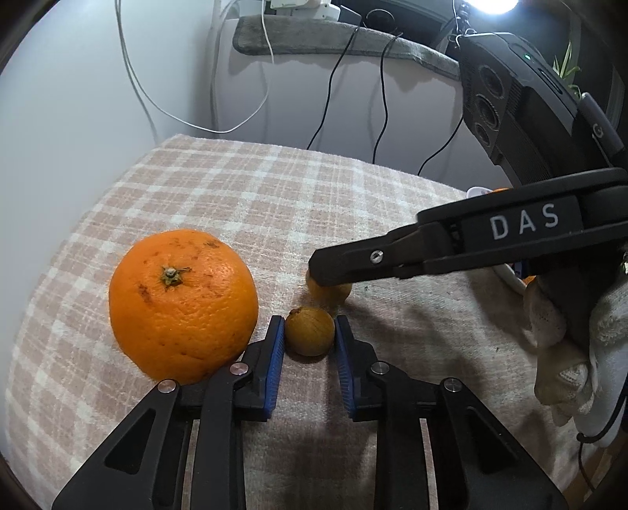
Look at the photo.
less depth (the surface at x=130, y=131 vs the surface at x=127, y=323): The surface at x=127, y=323
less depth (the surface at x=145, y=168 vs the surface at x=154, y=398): The surface at x=154, y=398
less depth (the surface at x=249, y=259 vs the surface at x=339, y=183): The surface at x=249, y=259
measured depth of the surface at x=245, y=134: 17 inches
